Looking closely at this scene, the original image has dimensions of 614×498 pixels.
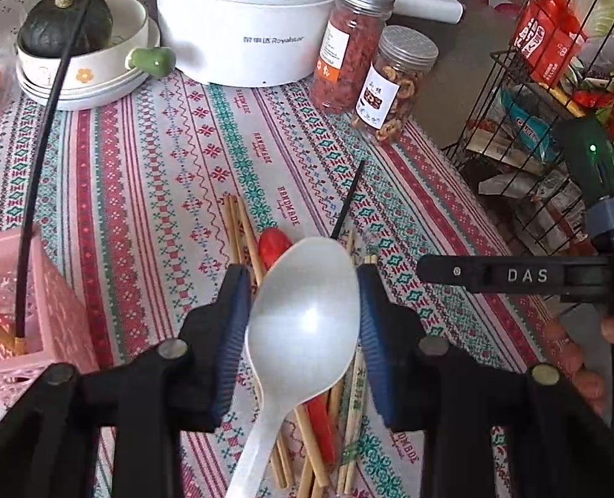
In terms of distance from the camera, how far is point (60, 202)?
274 millimetres

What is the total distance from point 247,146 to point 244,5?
0.14 m

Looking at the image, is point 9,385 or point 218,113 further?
point 218,113

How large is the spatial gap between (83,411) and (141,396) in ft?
0.06

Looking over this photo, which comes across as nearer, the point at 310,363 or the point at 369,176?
the point at 310,363

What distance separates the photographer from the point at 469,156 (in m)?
0.54

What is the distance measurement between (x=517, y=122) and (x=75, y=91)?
521 mm

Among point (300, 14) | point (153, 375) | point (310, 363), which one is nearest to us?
point (153, 375)

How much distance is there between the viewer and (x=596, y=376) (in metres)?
0.17

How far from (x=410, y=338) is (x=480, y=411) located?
2.7cm

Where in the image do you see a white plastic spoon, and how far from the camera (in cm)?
(298,342), 12.4 cm

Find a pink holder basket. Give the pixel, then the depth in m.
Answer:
(60, 307), 0.170 m

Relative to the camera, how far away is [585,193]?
16.4 cm

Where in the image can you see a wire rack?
(598,111)

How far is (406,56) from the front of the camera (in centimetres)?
29.9

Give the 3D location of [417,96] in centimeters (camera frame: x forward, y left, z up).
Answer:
(34.9, -11.2, 14.9)

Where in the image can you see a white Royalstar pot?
(255,5)

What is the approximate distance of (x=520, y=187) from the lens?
0.47 meters

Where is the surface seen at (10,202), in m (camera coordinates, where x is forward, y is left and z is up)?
(0.259, 0.257, 0.028)

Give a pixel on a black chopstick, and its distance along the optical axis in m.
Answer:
(348, 198), 0.342 m

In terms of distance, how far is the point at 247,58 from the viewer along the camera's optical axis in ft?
1.13

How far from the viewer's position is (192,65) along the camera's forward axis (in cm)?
35.9

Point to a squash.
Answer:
[80,49]
